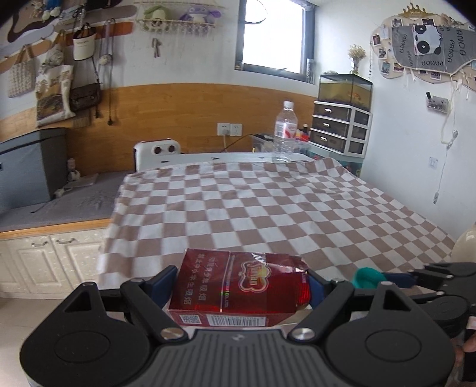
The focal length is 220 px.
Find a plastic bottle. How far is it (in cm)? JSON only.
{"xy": [286, 120], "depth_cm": 65.7}
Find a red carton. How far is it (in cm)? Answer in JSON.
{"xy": [220, 288], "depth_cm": 11.7}
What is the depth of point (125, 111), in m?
1.144
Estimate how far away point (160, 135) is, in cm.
130.3
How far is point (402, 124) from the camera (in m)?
0.893
